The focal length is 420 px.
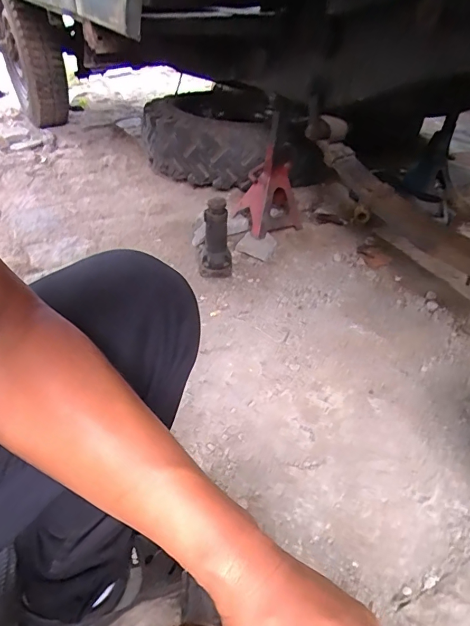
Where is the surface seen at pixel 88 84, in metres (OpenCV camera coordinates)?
(-0.751, -1.175, 2.173)

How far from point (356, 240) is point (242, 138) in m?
0.44

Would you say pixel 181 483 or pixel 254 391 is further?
pixel 254 391

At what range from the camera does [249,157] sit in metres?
1.23

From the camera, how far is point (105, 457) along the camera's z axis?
0.836 feet

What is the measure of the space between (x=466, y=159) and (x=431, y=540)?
1.44m

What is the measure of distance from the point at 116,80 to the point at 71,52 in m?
0.49

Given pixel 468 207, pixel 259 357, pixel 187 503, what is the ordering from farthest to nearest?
pixel 468 207
pixel 259 357
pixel 187 503

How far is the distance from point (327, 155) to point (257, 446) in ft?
2.01

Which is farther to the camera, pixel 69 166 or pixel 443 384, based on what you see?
pixel 69 166

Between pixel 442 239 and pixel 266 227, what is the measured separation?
0.51 meters

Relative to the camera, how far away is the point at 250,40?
0.99 meters

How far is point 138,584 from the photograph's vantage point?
479 mm

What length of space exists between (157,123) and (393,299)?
89.9cm

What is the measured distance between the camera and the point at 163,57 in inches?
36.71

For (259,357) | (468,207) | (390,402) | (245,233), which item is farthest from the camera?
(468,207)

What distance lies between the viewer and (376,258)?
111.5 centimetres

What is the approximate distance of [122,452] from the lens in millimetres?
256

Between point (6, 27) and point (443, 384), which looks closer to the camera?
point (443, 384)

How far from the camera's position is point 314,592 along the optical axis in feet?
0.75

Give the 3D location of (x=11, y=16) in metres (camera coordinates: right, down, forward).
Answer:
(-0.727, -0.968, 1.377)

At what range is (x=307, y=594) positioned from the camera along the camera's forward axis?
0.23 metres

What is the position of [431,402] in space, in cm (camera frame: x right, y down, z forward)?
(36.6, 16.8, 78.6)
